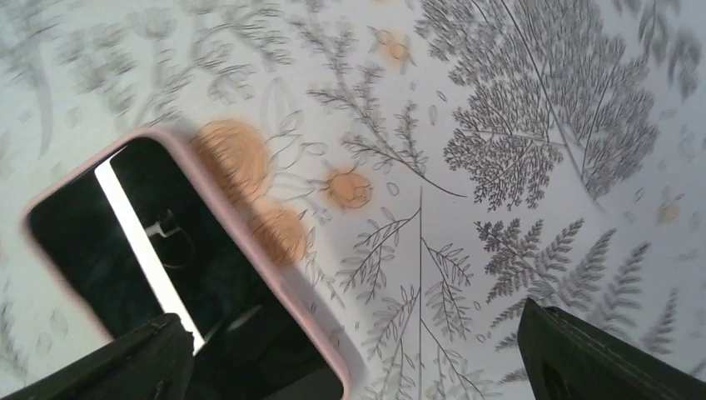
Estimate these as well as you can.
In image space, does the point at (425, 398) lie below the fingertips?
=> Yes.
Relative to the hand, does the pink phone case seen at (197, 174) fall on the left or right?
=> Left for the pink phone case.
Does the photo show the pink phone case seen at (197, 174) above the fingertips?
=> Yes.
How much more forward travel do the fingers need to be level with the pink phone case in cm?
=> Still 7.6 cm.
